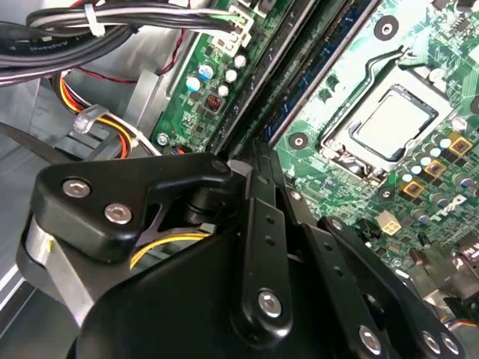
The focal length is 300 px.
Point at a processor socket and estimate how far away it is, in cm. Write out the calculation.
Pixel: (398, 110)
Edge pixels: (347, 170), (421, 77)
Apparent size = sqrt((421 - 347)^2 + (170 - 77)^2) = 119 px
Physical size ≈ 6.6 cm
Distance = focal length * physical size / apparent size = 300 * 6.6 / 119 = 16.6 cm
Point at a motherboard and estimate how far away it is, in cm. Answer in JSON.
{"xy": [373, 129], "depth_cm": 17.4}
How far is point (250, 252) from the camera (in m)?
0.077
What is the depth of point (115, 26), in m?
0.111
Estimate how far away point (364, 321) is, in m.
0.071
